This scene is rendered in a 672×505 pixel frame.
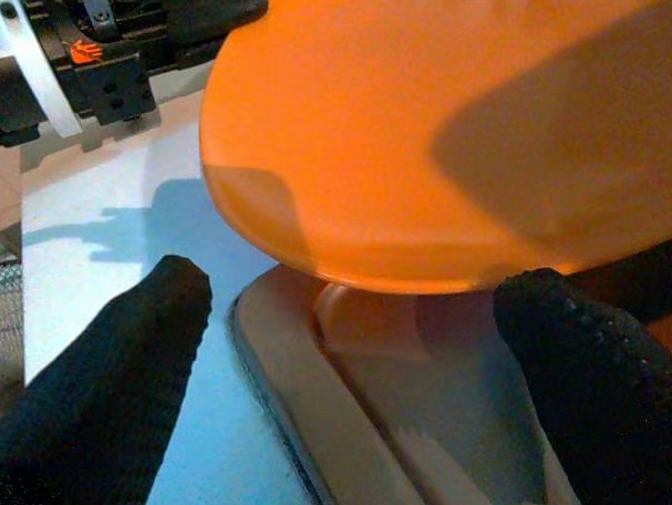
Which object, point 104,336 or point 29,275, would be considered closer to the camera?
point 104,336

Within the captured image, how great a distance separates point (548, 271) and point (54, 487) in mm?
92

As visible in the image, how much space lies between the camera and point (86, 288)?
0.185 meters

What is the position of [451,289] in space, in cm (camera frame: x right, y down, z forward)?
(3.0, 1.0, 11.5)

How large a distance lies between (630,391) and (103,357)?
7.6 cm

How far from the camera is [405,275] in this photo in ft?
0.397

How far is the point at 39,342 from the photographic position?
0.170 m

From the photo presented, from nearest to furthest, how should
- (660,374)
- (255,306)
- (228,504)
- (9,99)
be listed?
(660,374) → (228,504) → (255,306) → (9,99)

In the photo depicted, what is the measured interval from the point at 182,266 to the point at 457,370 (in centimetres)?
7.5

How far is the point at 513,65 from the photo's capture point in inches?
5.92

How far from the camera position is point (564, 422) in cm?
7.8

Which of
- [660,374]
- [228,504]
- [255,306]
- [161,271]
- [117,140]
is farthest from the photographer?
[117,140]

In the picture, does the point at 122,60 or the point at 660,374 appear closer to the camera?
the point at 660,374

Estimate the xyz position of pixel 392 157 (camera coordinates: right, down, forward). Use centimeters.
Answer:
(1.8, -3.1, 14.3)

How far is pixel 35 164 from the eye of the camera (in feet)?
0.878

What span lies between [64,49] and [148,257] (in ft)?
0.309

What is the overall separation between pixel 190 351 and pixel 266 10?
0.622ft

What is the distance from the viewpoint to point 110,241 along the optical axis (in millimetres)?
202

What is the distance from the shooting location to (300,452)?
0.367 feet

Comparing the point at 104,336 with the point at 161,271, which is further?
the point at 161,271

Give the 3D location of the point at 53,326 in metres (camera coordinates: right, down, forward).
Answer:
(-0.114, 0.030, 0.174)

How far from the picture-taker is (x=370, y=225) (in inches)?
5.31

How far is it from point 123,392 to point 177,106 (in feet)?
0.813
